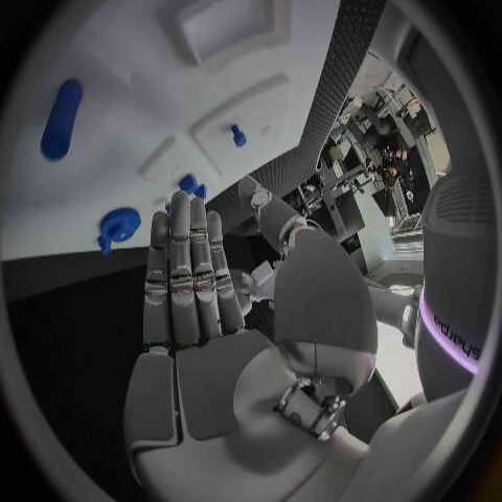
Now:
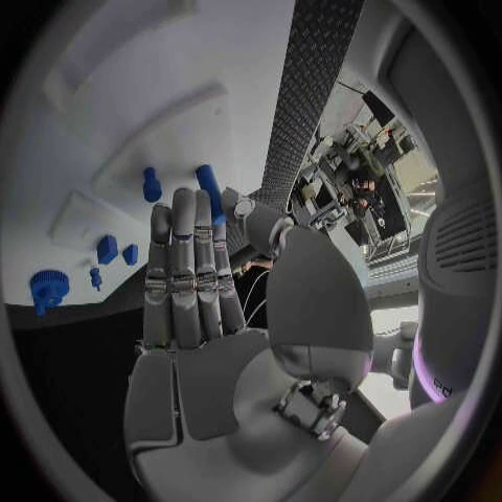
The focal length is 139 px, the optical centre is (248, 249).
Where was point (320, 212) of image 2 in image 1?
[347, 175]
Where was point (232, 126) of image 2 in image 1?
[288, 101]
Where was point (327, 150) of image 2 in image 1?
[357, 111]
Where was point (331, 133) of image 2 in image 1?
[360, 94]
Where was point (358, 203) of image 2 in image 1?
[387, 171]
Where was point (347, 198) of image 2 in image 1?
[376, 164]
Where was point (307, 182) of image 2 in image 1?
[335, 143]
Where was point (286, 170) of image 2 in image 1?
[319, 132]
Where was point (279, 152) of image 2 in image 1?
[315, 118]
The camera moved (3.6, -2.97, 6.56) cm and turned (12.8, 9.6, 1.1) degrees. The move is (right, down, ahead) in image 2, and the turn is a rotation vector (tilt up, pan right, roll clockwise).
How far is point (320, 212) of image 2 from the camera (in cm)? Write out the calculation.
Same point in image 1: (347, 175)
Lens distortion: too large to triangulate
Depth by eye ≈ 122.7 cm
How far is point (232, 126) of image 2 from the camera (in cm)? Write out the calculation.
Same point in image 1: (288, 101)
Lens distortion: too large to triangulate
Depth by eye ≈ 10.3 cm
